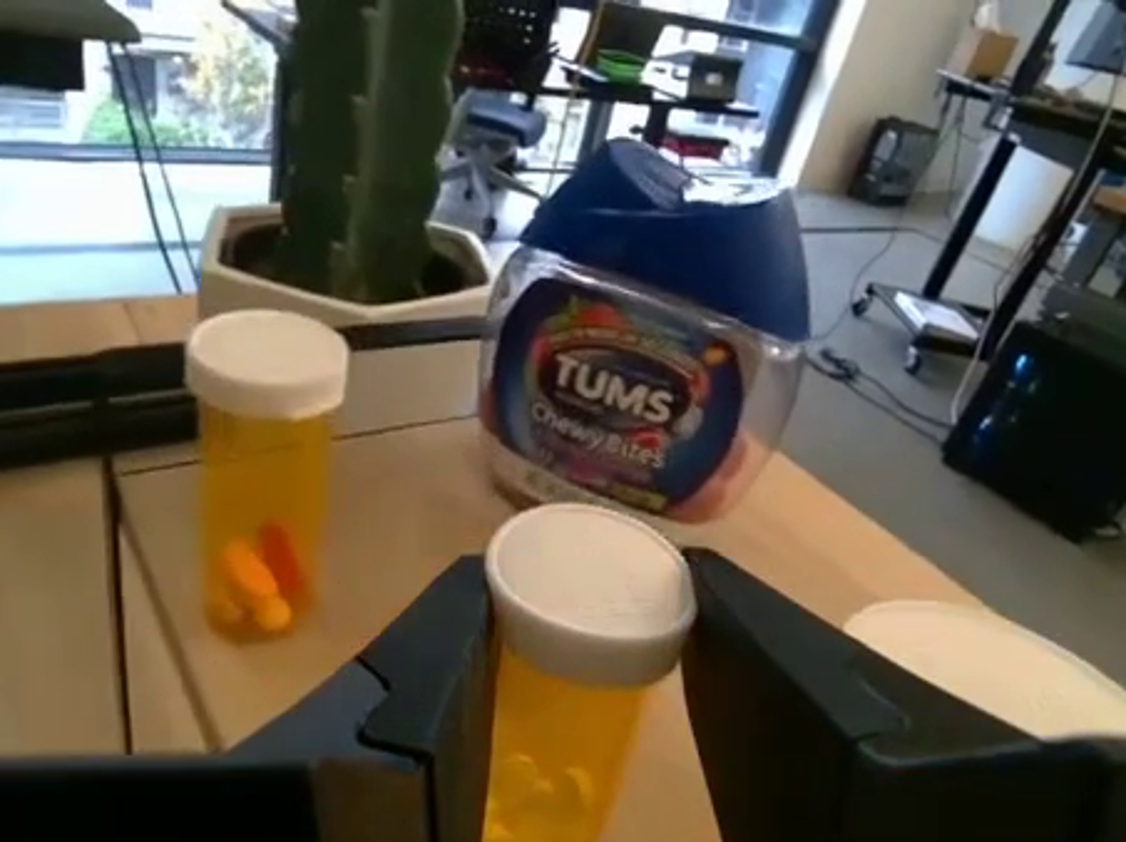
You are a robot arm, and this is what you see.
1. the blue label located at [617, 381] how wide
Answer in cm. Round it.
The true width of the blue label located at [617, 381] is 6 centimetres.
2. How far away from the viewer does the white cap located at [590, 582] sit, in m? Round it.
The depth of the white cap located at [590, 582] is 0.09 metres.
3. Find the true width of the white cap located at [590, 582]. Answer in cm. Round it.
The estimated width of the white cap located at [590, 582] is 2 centimetres.
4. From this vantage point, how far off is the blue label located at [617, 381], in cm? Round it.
The camera is separated from the blue label located at [617, 381] by 19 centimetres.
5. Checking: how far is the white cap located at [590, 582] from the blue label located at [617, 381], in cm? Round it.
A string stretched from the white cap located at [590, 582] to the blue label located at [617, 381] would measure 10 centimetres.
